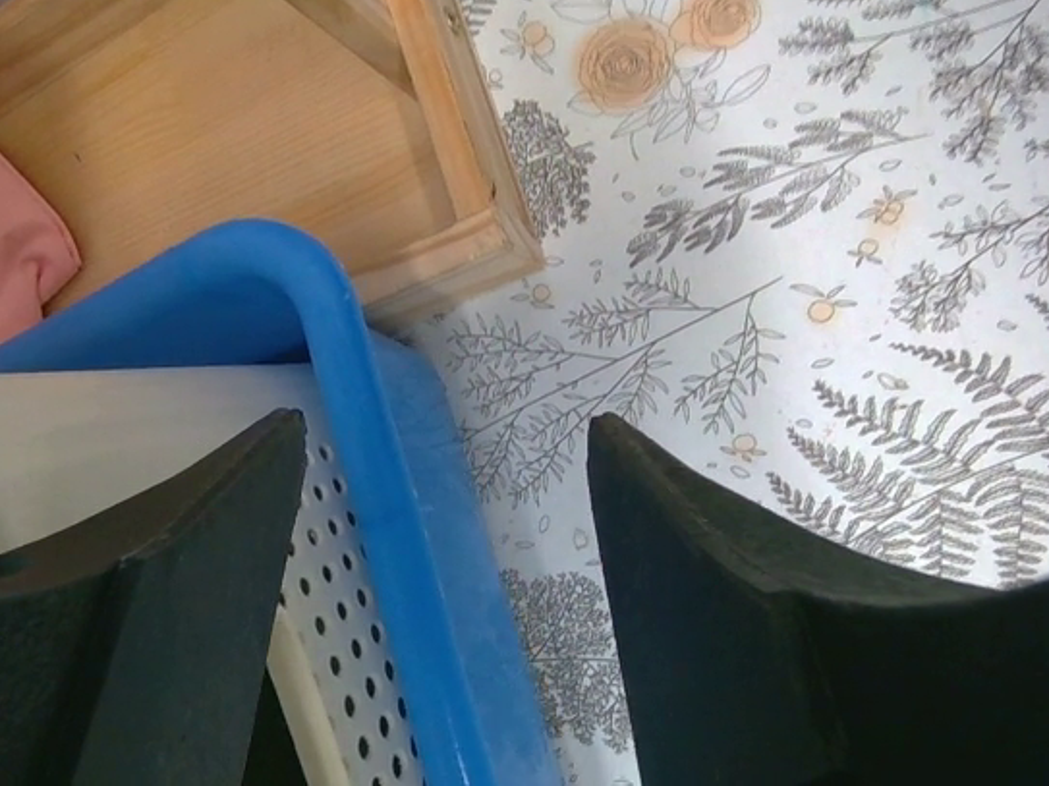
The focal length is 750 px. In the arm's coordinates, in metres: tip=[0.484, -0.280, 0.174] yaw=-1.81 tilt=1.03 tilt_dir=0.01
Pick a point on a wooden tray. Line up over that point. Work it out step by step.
Wooden tray: pixel (252, 51)
Spot straight below the gripper: (606, 419)
Error right in the image ≈ -0.179 m
Error up in the image ≈ 0.188 m
Image right, in the arm's axes = (cos(yaw), sin(yaw)) = (cos(-1.81), sin(-1.81)) = (-0.237, -0.972)
Image up, in the arm's axes = (-sin(yaw), cos(yaw)) = (0.972, -0.237)
Move = error right · image right + error up · image up = -0.179 · (-0.237, -0.972) + 0.188 · (0.972, -0.237) = (0.225, 0.129) m
Target = tip + move = (0.484, -0.280) + (0.225, 0.129) = (0.709, -0.151) m
Distance to move = √(0.225² + 0.129²) = 0.259 m
Already lined up (within 0.02 m)? 0.259 ≥ 0.02, so no
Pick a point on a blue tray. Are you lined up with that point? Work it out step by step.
Blue tray: pixel (252, 292)
Spot straight below the gripper: (606, 419)
Error right in the image ≈ -0.088 m
Error up in the image ≈ 0.040 m
Image right, in the arm's axes = (cos(yaw), sin(yaw)) = (cos(-1.81), sin(-1.81)) = (-0.237, -0.972)
Image up, in the arm's axes = (-sin(yaw), cos(yaw)) = (0.972, -0.237)
Move = error right · image right + error up · image up = -0.088 · (-0.237, -0.972) + 0.040 · (0.972, -0.237) = (0.060, 0.076) m
Target = tip + move = (0.484, -0.280) + (0.060, 0.076) = (0.544, -0.204) m
Distance to move = √(0.060² + 0.076²) = 0.097 m
Lined up (within 0.02 m)? 0.097 ≥ 0.02, so no
